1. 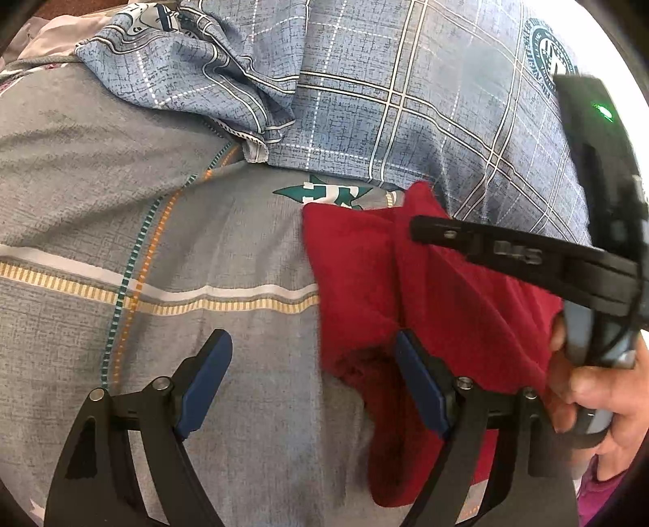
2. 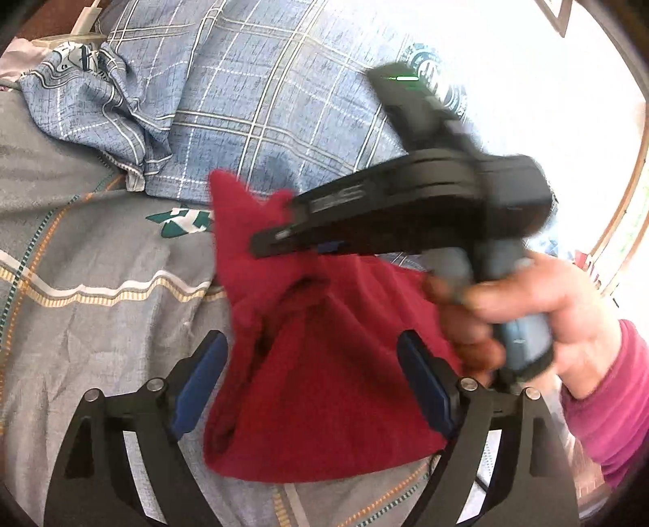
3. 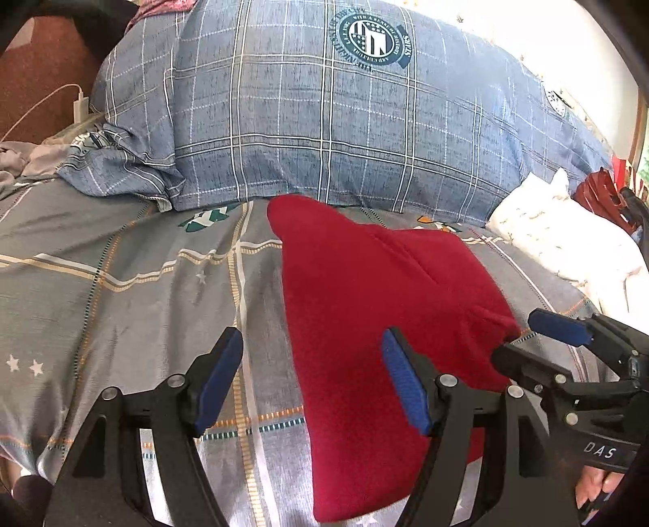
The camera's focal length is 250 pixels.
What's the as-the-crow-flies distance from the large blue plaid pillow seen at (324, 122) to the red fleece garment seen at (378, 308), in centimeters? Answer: 31.6 centimetres
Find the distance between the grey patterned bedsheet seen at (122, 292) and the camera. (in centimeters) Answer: 23.2 centimetres
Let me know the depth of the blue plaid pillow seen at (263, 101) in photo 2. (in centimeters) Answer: 25.1 centimetres
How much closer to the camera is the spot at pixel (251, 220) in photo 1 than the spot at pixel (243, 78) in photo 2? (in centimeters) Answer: 4.2 centimetres
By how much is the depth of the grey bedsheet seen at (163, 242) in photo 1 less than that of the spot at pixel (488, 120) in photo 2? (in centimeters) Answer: 21.5 centimetres
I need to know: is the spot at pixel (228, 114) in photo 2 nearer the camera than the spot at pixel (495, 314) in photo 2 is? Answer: no
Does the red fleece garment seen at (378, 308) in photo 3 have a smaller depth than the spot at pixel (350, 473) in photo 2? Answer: no
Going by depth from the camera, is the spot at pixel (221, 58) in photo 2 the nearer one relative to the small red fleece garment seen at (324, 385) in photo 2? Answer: no
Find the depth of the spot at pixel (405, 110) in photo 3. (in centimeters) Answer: 35.5 centimetres
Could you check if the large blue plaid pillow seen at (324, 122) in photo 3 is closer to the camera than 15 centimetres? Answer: no
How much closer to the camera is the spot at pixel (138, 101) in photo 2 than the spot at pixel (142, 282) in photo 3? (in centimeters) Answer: 7.8 centimetres
